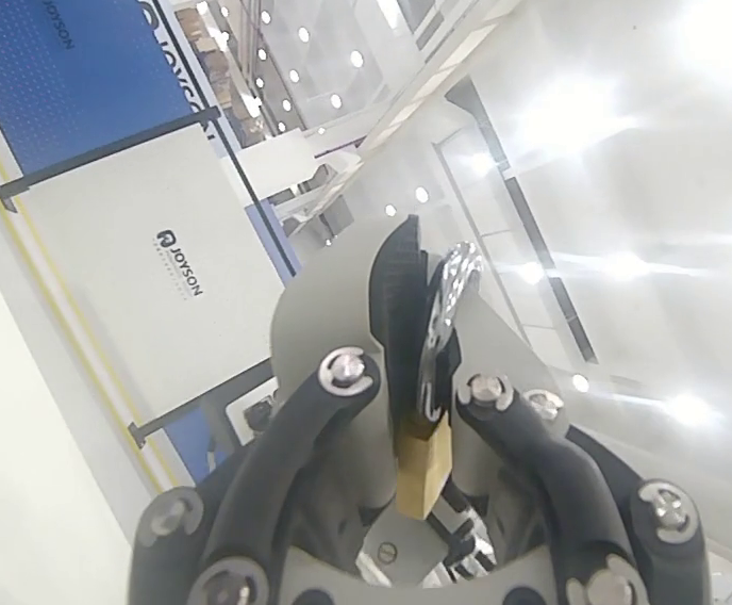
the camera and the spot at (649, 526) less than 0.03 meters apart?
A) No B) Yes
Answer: A
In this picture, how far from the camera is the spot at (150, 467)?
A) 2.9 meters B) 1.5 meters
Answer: A
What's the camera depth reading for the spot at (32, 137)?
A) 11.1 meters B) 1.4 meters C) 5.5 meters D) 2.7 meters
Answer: D
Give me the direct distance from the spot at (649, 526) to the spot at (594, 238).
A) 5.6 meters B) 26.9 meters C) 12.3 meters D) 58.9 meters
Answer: A
